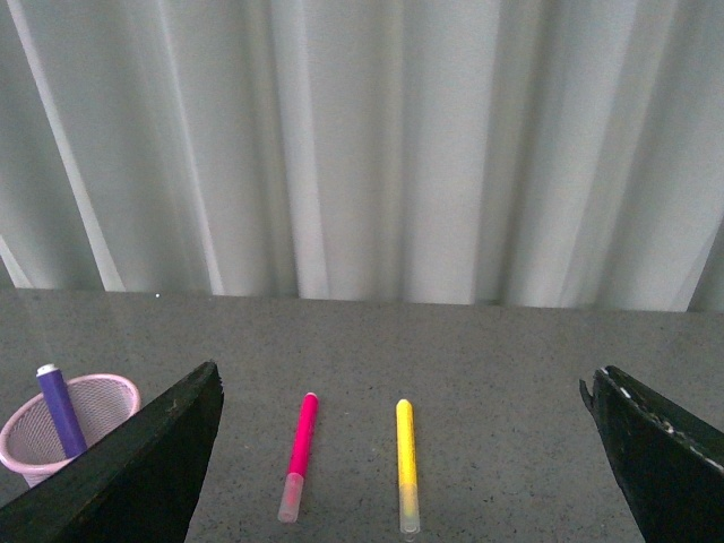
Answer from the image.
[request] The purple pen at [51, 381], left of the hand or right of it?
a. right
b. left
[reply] b
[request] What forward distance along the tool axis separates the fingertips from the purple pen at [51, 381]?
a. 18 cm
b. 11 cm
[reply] a
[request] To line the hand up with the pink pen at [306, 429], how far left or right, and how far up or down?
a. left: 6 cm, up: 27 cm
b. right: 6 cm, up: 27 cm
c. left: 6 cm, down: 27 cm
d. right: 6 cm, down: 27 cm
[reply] c
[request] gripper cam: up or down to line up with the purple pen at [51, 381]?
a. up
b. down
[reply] b
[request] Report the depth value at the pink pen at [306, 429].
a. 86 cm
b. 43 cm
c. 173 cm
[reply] b
